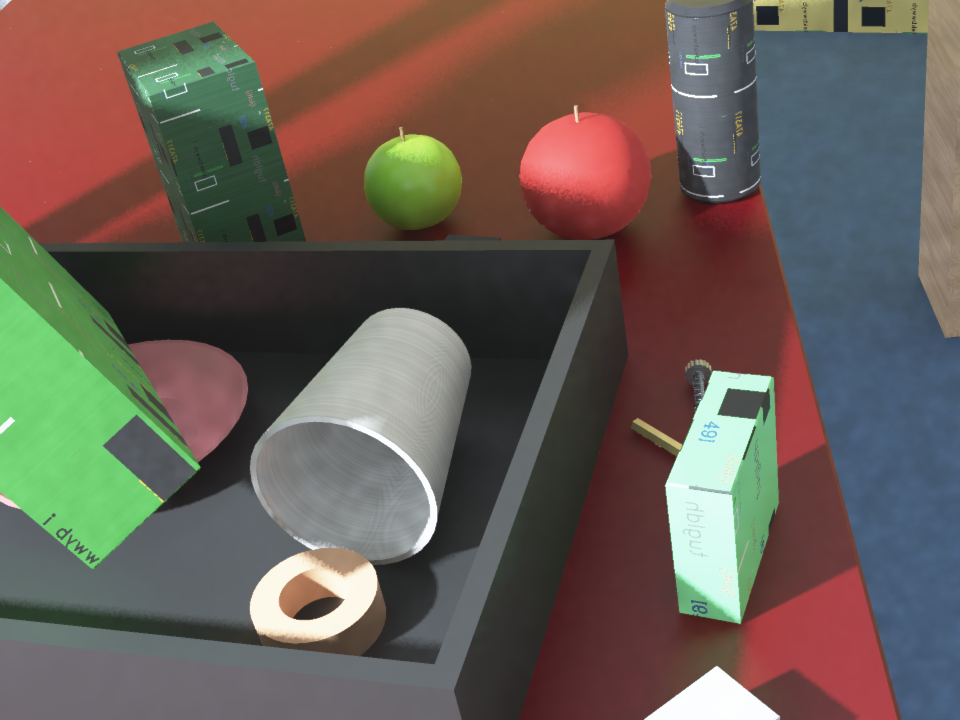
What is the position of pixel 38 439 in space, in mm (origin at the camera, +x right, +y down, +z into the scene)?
(-167, 30, 473)

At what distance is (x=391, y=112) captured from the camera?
1.035 meters

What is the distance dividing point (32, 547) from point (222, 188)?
25.0cm

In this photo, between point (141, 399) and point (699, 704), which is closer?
point (699, 704)

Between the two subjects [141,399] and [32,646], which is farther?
[141,399]

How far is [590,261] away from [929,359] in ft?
4.864

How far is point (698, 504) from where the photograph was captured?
0.498m

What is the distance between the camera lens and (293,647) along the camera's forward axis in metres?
0.536

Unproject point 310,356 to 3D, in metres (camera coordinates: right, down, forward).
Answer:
(-0.101, -0.002, 0.749)

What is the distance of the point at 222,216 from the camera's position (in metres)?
0.782

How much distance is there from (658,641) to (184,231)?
18.23 inches

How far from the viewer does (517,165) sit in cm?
91.7

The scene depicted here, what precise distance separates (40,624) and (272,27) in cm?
88.6

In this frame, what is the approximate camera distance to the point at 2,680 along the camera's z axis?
50.7cm

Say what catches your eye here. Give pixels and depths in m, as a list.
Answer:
- box (724, 495): 0.489 m
- cup (350, 469): 0.628 m

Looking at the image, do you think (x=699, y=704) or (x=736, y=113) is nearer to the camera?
(x=699, y=704)

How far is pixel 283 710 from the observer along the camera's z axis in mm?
465

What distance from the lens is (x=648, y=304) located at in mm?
739
